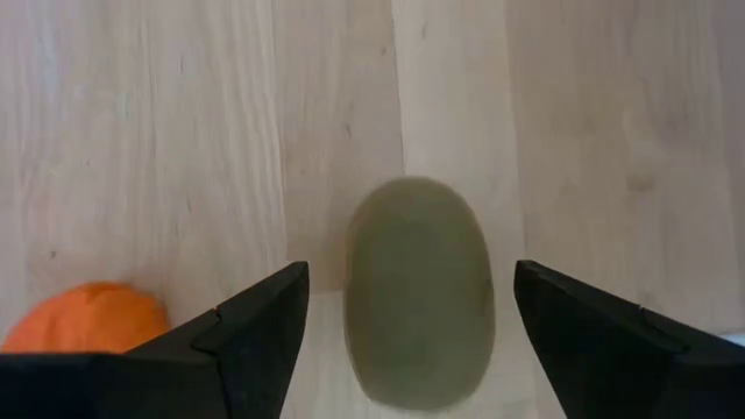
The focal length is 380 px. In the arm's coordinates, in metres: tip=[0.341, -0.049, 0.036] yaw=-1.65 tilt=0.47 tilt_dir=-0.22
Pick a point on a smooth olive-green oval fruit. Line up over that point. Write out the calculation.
Smooth olive-green oval fruit: pixel (420, 292)
Going straight down, the gripper lands at: (397, 270)
Offset right in the image: about 0.009 m
Offset up in the image: about -0.008 m
Image right, in the arm's axes = (cos(yaw), sin(yaw)) = (cos(-1.65), sin(-1.65)) = (-0.079, -0.997)
Image up, in the arm's axes = (-sin(yaw), cos(yaw)) = (0.997, -0.079)
Move = offset right * image right + offset up * image up = 0.009 * (-0.079, -0.997) + (-0.008) * (0.997, -0.079) = (-0.009, -0.008) m
Target = tip + move = (0.341, -0.049) + (-0.009, -0.008) = (0.332, -0.057) m
Length of the move = sqrt((-0.009)^2 + (-0.008)^2) = 0.012 m
Already lined up (within 0.02 m)? 0.012 < 0.02, so yes
